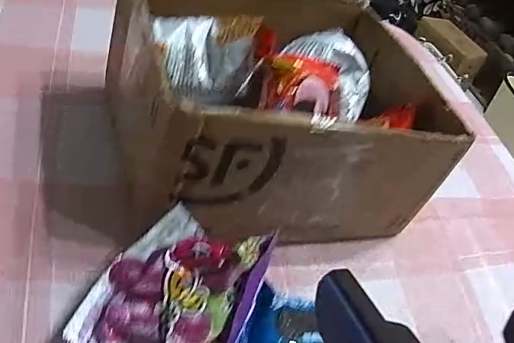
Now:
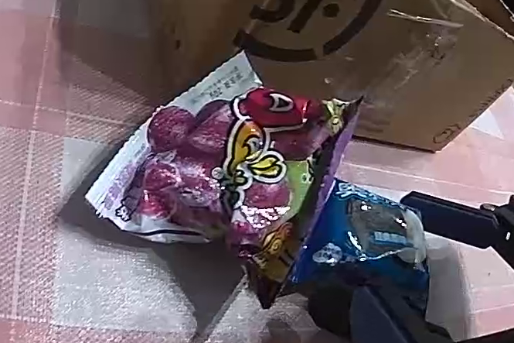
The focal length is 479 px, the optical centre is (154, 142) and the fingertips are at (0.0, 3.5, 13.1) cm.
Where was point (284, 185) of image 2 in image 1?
[206, 316]
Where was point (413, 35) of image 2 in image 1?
[329, 162]
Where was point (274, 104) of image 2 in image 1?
[195, 254]
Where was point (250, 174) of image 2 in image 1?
[178, 310]
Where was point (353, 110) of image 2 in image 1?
[268, 243]
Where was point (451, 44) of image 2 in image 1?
[368, 160]
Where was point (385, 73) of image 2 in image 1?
[314, 194]
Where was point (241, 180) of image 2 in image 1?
[172, 314]
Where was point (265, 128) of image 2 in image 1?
[195, 269]
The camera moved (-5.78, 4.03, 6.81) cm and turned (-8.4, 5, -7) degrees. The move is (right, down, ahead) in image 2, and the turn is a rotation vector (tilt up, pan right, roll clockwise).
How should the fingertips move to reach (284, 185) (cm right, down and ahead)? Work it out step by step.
Same point in image 1: (206, 316)
Lens distortion: small
With the camera's turn undone = (206, 316) rotated by (8.4, -5, 7) degrees = (146, 242)
Shift in x = 146 − 284 = -138 px
Pixels from centre = 146 − 154 = -8 px
Depth = (focal length × move right − pixels from centre × move ahead) ÷ shift = (479 × (-5.78) − (-8) × 6.81) ÷ (-138) = (-2768.62 − (-54.48)) ÷ (-138) = -2714.14 ÷ (-138) = 19.7 cm
Right of the camera ≈ 5.5 cm
Down from the camera ≈ 1.8 cm
From the fingertips = (right, down, depth) − fingertips = (5.5, 1.8, 19.7) − (0.0, 3.5, 13.1) = (5.5, -1.7, 6.6) cm
Would closing now pinch that exact spot? no
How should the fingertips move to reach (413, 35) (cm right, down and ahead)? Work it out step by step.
Same point in image 1: (329, 162)
Lens distortion: too large to triangulate
Depth by eye ≈ 22.9 cm
Right of the camera ≈ 14.1 cm
Down from the camera ≈ -5.9 cm
From the fingertips = (right, down, depth) − fingertips = (14.1, -5.9, 22.9) − (0.0, 3.5, 13.1) = (14.1, -9.4, 9.8) cm
Would closing now pinch that exact spot? no
